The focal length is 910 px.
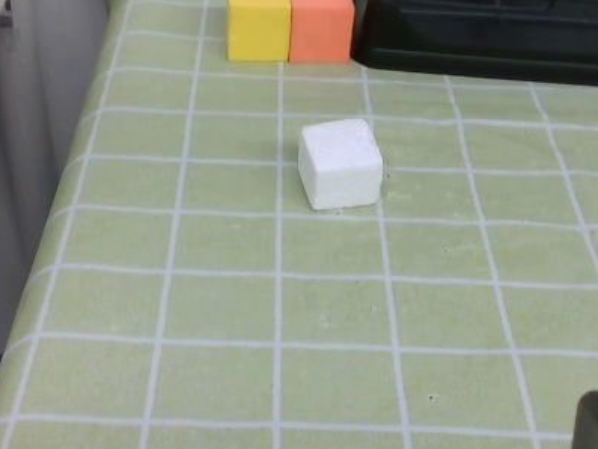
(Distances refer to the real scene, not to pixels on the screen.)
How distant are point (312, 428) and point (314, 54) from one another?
10.62 inches

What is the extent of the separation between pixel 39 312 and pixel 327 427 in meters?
0.13

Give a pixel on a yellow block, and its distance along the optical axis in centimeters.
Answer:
[258,18], 53.2 centimeters

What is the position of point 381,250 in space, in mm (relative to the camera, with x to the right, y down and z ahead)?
(39, 13, 432)

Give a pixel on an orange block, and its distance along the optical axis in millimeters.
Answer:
(321, 18), 536 millimeters

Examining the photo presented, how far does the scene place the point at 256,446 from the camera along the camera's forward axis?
1.129 ft

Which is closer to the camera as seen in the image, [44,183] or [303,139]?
[303,139]

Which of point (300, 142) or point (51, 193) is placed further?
point (51, 193)

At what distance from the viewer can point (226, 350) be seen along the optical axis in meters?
0.38

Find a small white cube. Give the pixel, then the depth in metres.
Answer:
[341, 163], 0.436 metres

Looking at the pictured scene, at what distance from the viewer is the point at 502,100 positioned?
1.768 feet

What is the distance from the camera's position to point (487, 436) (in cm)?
35.6

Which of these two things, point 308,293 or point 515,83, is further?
point 515,83

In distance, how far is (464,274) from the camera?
0.42 m

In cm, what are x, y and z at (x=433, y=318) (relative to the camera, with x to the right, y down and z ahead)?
(5.9, 4.2, 40.1)

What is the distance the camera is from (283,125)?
50.4 centimetres

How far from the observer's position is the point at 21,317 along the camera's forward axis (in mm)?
390

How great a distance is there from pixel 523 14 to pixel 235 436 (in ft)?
1.12

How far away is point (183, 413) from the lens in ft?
1.16

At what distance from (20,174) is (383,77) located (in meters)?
0.50
